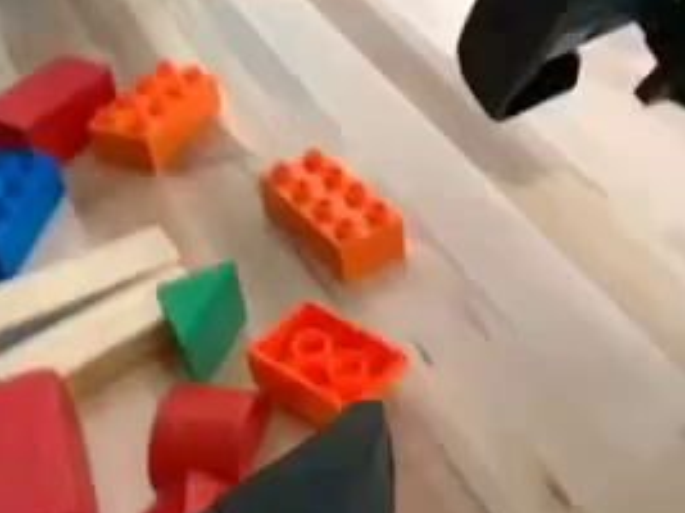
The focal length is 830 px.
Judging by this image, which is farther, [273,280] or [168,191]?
[168,191]

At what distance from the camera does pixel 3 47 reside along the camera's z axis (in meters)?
0.521

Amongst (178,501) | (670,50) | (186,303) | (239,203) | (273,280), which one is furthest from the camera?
(239,203)

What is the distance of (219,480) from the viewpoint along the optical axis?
10.67 inches

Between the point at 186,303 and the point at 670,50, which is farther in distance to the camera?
the point at 186,303

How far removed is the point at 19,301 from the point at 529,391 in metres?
0.191

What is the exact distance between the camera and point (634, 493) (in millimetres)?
261

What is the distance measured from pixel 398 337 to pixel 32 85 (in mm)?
220

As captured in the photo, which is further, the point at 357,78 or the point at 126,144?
the point at 357,78

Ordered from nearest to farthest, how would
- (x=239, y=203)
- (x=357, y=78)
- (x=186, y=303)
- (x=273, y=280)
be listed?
1. (x=186, y=303)
2. (x=273, y=280)
3. (x=239, y=203)
4. (x=357, y=78)

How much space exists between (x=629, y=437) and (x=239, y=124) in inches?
10.21

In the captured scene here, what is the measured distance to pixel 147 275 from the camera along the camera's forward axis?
34.1 centimetres

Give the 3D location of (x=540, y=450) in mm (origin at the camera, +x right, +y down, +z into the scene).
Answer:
(68, 66, 278)

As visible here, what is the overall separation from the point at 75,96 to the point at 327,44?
151 mm

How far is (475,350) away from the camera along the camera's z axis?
31.5cm

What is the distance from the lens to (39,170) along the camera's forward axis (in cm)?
39.1

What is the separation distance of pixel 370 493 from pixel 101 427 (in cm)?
23.4

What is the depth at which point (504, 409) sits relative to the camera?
0.963 feet

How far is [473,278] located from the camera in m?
0.346

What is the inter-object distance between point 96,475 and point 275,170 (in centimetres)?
14.6

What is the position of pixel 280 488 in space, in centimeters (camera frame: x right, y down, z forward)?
(-0.6, 2.2, 8.1)

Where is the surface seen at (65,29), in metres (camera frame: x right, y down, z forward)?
(-0.158, -0.132, 0.534)

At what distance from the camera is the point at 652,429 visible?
280mm
